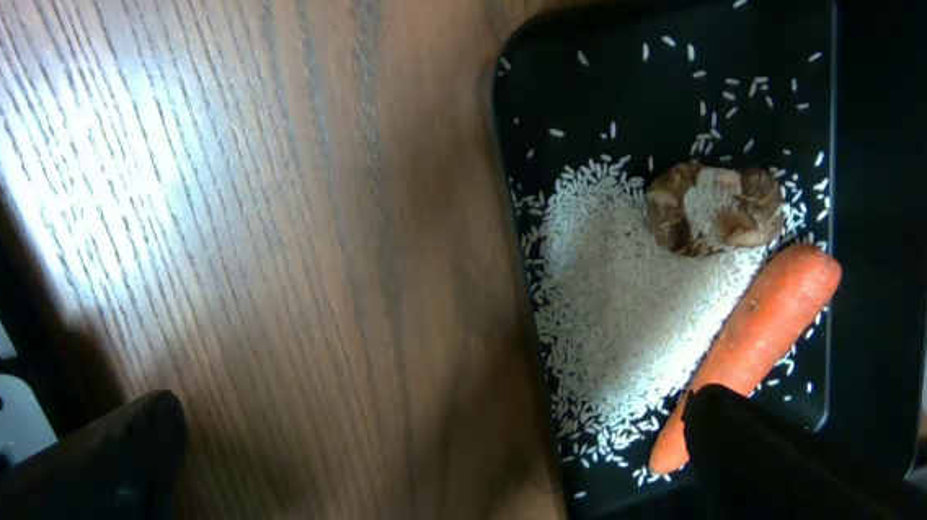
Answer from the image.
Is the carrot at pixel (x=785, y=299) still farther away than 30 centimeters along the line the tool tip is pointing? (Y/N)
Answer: N
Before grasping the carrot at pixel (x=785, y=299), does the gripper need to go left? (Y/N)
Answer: N
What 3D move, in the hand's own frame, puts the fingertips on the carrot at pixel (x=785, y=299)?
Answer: 16.0 centimeters right; 6.3 centimeters down; 13.1 centimeters forward
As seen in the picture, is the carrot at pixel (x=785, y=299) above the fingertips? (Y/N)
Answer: Y
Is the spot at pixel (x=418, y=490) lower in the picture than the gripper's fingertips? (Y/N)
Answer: Y
